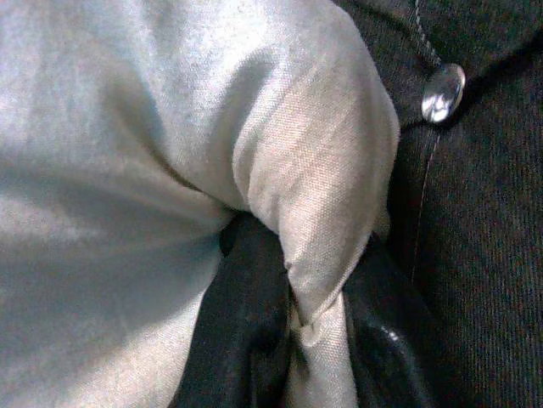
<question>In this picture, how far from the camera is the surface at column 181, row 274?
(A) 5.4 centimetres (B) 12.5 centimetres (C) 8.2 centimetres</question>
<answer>C</answer>
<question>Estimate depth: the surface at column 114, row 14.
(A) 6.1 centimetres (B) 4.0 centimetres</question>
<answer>A</answer>
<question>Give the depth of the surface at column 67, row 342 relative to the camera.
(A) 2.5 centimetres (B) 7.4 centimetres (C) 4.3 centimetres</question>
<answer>B</answer>
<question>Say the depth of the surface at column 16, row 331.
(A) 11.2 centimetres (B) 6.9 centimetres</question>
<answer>B</answer>
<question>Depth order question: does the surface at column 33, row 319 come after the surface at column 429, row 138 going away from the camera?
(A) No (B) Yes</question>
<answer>A</answer>
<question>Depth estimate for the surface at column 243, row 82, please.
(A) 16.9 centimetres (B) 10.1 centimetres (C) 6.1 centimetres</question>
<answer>C</answer>
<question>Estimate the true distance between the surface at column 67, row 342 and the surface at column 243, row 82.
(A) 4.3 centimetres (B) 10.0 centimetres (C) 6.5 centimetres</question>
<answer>C</answer>
